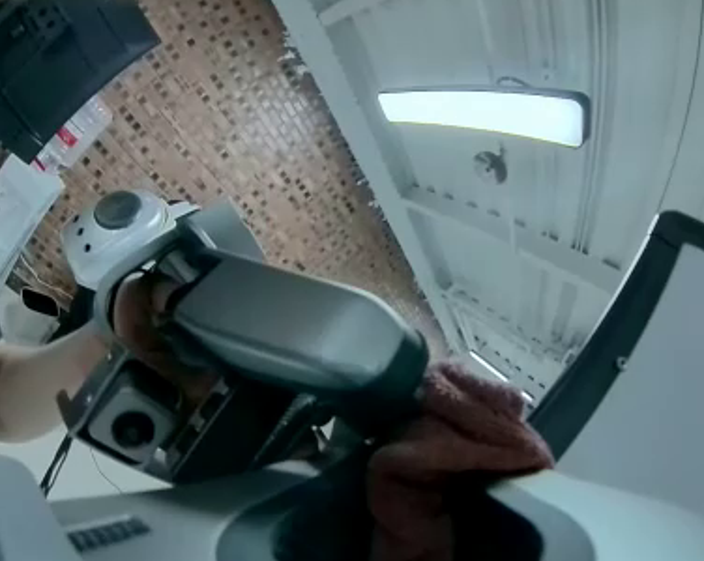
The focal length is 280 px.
the spot at pixel (596, 180)/the spot at pixel (585, 230) closer to camera:
The spot at pixel (596, 180).
the spot at pixel (399, 247)/the spot at pixel (508, 88) closer to camera:
The spot at pixel (508, 88).
the spot at pixel (173, 113)/the spot at pixel (364, 176) closer to camera:
The spot at pixel (173, 113).
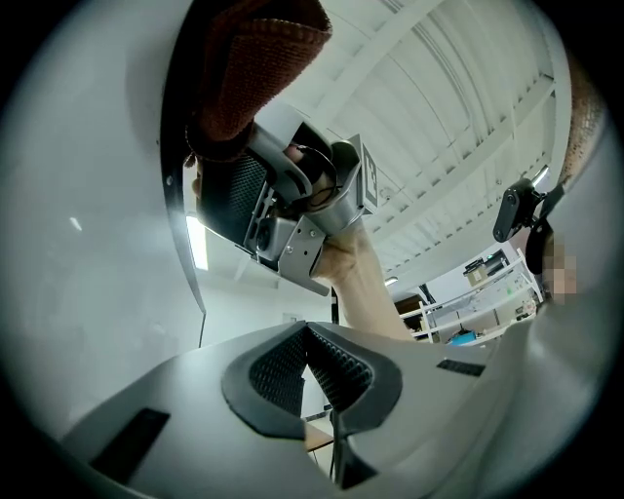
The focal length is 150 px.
the spot at pixel (404, 263)/the spot at pixel (405, 181) closer to camera:
The spot at pixel (405, 181).
the spot at pixel (376, 164)/the spot at pixel (323, 125) closer to camera:
The spot at pixel (323, 125).
the spot at pixel (409, 124)/the spot at pixel (296, 297) closer to camera:
The spot at pixel (409, 124).
